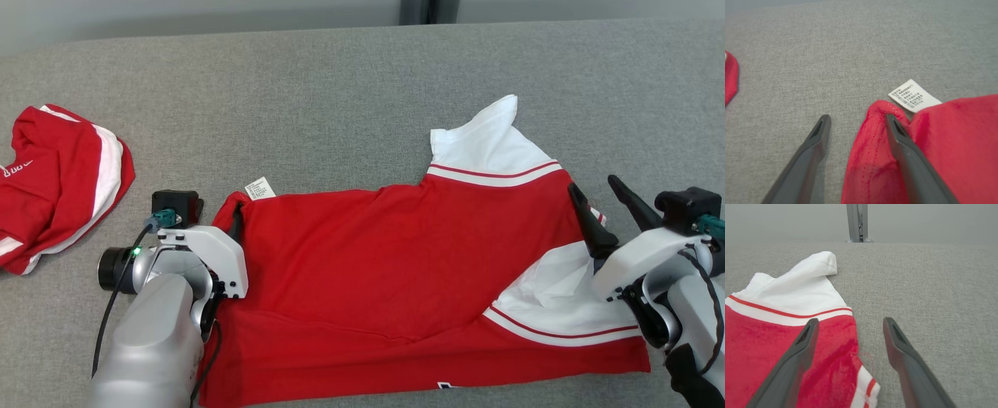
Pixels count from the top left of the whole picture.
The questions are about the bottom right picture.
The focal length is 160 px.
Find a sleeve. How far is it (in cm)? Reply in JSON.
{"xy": [797, 282], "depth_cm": 18.9}
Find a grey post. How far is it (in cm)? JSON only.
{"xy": [855, 211], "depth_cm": 52.2}
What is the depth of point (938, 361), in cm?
12.9
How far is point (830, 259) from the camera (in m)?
0.21
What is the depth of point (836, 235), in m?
0.58
